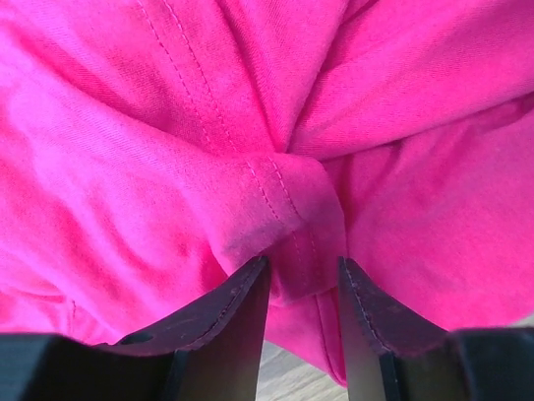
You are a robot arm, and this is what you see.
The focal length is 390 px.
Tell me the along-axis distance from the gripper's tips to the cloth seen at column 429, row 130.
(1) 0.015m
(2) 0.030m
(2)
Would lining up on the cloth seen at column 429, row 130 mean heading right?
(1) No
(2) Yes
(2)
